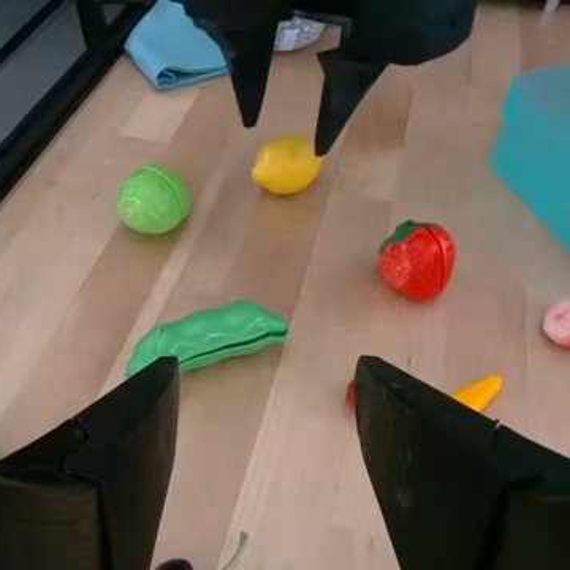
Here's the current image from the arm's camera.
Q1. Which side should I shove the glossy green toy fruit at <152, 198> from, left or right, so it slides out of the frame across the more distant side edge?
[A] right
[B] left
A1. B

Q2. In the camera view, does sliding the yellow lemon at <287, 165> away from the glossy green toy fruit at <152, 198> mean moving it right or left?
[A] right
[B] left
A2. A

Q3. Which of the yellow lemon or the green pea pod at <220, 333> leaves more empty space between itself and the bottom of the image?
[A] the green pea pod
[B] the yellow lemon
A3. B

